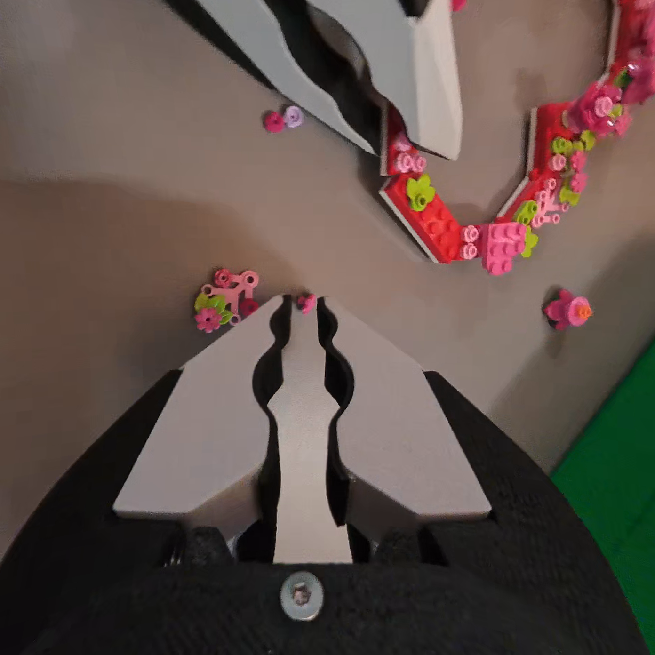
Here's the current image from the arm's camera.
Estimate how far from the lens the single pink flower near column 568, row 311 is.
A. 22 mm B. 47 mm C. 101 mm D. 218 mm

D.

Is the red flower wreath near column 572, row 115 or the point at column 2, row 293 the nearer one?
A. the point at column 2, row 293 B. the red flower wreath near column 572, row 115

A.

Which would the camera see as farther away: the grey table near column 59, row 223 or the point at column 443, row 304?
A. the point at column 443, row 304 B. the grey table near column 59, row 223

A.

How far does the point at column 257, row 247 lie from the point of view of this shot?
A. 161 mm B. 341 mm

A.

